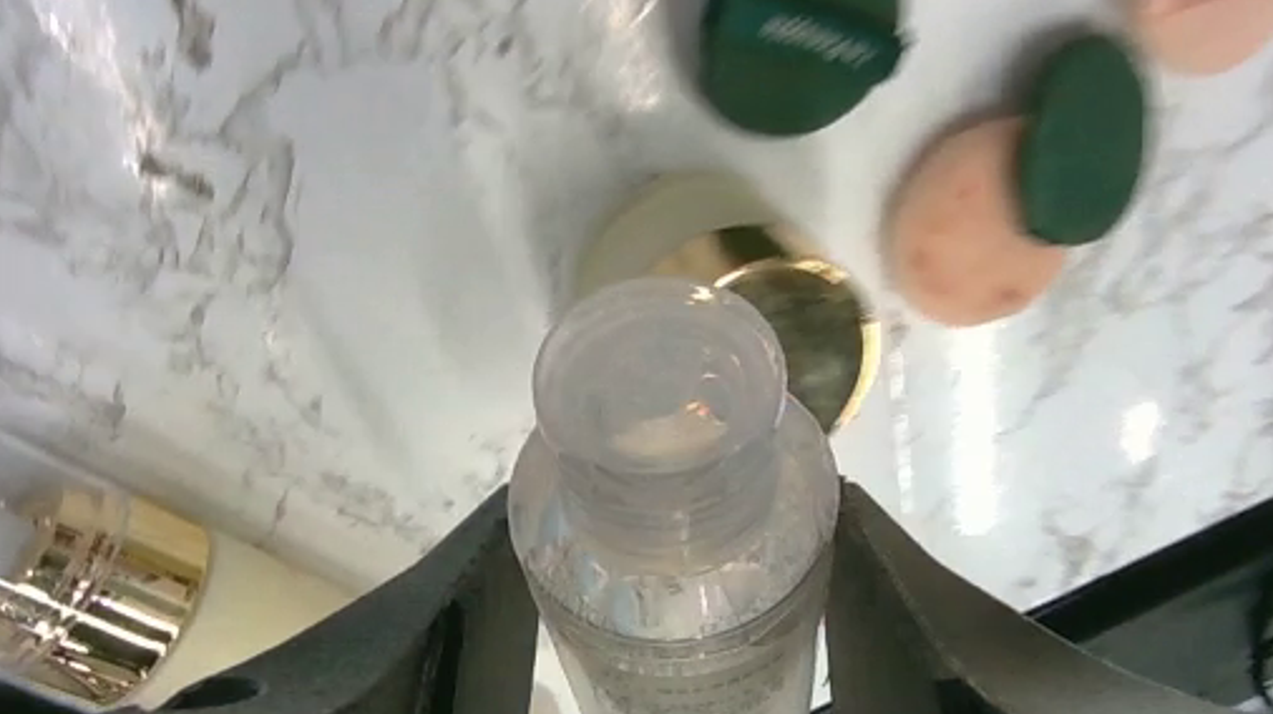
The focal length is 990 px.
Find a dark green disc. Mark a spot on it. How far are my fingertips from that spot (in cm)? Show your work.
Where the fingertips would meet: at (682, 502), depth ≈ 14.9 cm
Dark green disc: at (1078, 162), depth ≈ 24.2 cm
Forward = object depth − fingertip depth = 24.2 − 14.9 = 9.3 cm
Right of the fingertips ≈ 9.6 cm
Down from the fingertips ≈ -7.2 cm
Distance = √(forward² + right² + down²) = √(9.3² + 9.6² + (-7.2)²) = 15.2 cm
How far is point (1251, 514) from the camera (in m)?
0.410
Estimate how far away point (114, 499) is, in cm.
21.0
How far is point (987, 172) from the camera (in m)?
0.242
